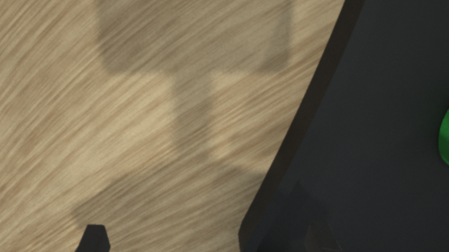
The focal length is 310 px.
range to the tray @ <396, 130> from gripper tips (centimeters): 9.3
